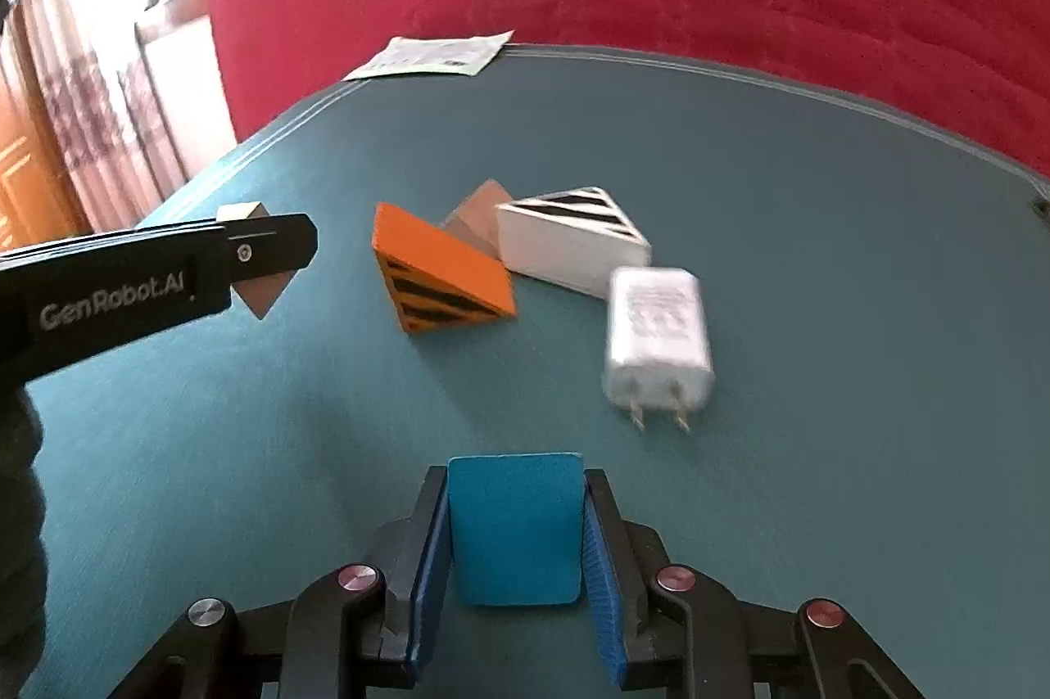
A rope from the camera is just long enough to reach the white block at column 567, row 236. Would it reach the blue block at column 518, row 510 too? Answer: yes
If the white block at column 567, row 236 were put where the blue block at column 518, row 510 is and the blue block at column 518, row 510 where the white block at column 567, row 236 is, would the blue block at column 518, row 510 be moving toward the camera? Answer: no
